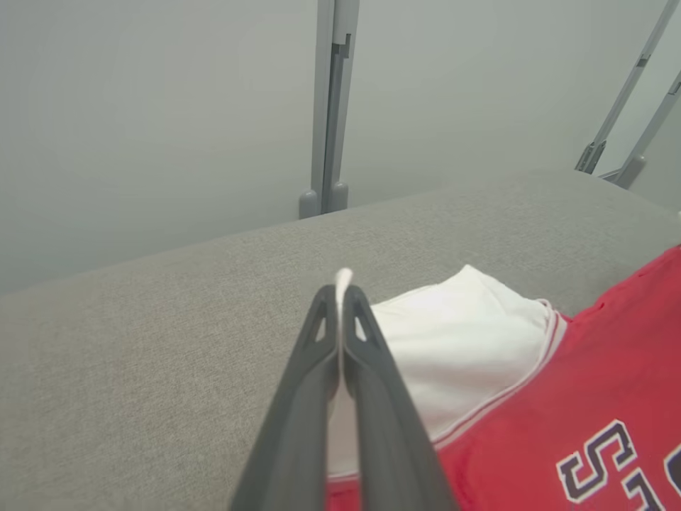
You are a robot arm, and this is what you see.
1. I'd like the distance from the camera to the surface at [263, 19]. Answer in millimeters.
478
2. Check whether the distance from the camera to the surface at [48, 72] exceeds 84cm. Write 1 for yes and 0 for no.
0
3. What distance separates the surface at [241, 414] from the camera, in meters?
0.199
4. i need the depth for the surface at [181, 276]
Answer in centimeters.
29.6
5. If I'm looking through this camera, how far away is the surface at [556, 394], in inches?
8.7
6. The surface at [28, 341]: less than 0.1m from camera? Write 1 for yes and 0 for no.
0
